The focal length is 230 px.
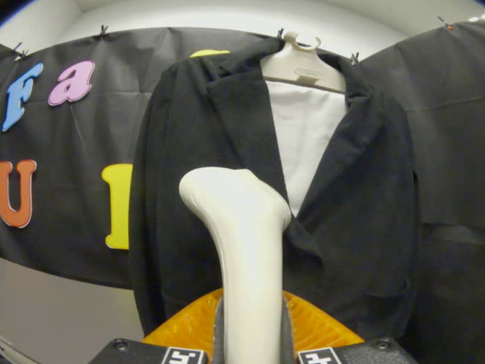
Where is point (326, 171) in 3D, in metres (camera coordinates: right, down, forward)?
(0.091, -0.015, 0.235)

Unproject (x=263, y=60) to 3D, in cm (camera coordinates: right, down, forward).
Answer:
(2.7, -20.6, 28.4)

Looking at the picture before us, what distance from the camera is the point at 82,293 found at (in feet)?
1.061

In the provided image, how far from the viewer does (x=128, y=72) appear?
63.6 centimetres

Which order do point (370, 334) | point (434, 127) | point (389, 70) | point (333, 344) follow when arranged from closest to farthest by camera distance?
point (333, 344)
point (370, 334)
point (434, 127)
point (389, 70)

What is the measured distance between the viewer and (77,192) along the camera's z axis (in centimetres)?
60.2

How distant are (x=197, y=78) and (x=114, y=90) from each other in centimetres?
57.7

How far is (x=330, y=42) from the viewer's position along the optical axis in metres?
0.920

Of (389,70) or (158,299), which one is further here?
(389,70)

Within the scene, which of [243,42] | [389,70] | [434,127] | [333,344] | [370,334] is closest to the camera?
[333,344]

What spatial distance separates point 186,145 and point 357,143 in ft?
0.645

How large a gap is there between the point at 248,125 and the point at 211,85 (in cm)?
7.7

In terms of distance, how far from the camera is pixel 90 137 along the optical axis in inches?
23.95

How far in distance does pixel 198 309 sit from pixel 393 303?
0.301 meters

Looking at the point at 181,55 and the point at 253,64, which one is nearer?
the point at 253,64

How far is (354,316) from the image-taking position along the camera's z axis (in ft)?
0.710

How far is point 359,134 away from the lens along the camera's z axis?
0.241 meters

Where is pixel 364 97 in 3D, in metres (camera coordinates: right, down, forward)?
(0.163, -0.138, 0.256)

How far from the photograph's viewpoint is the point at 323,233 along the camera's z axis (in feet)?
0.764

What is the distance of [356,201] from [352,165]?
4.9 centimetres

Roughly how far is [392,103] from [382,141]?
10.7 cm

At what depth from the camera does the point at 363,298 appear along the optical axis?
22.2cm

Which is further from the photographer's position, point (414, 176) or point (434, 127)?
point (434, 127)
